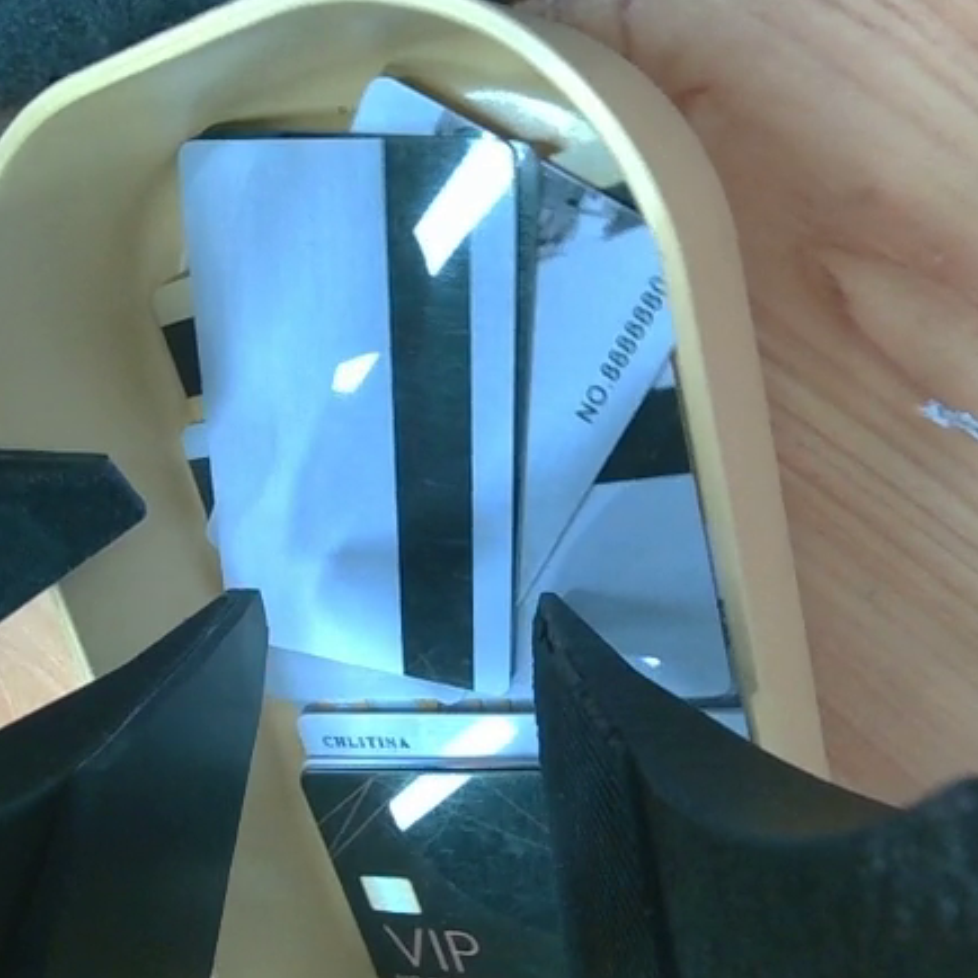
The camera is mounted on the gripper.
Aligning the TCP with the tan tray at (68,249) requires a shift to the left.
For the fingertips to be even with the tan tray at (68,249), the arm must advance 3.6 cm.
